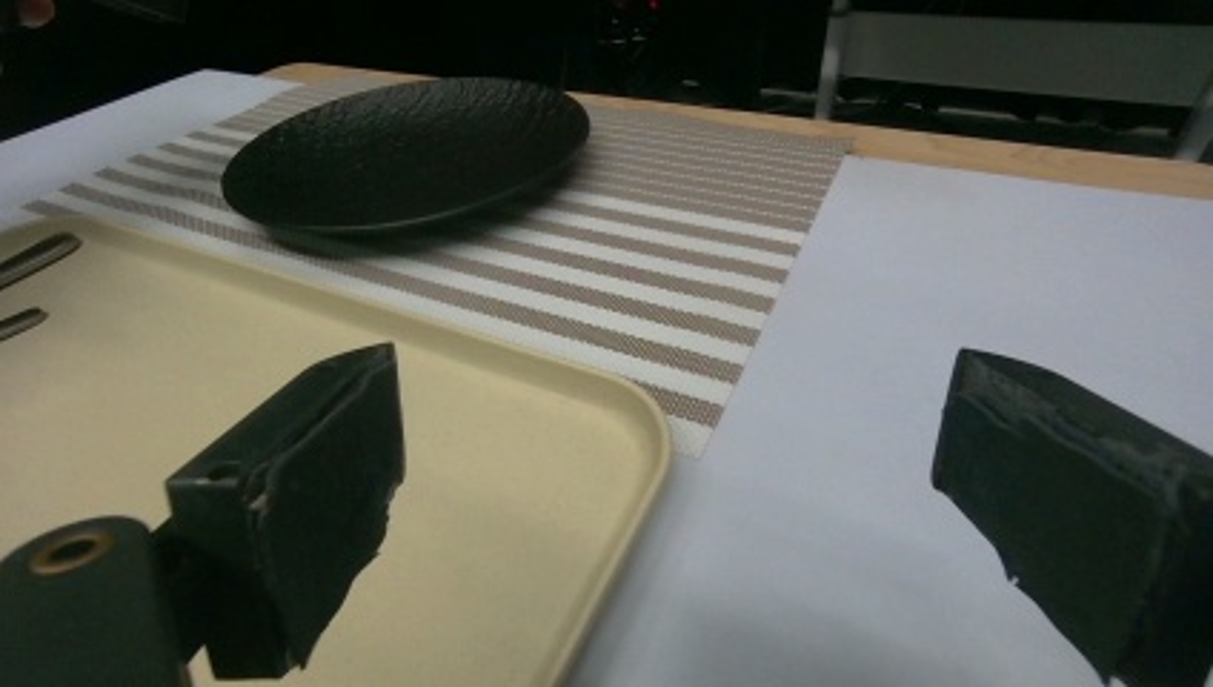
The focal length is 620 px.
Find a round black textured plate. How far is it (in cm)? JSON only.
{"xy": [416, 153], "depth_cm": 38.3}
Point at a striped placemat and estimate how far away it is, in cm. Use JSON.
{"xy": [645, 270], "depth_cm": 28.7}
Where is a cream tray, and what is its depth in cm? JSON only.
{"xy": [650, 430], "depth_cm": 20.3}
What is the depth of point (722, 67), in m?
1.690
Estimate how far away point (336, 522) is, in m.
0.071
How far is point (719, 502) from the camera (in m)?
0.191
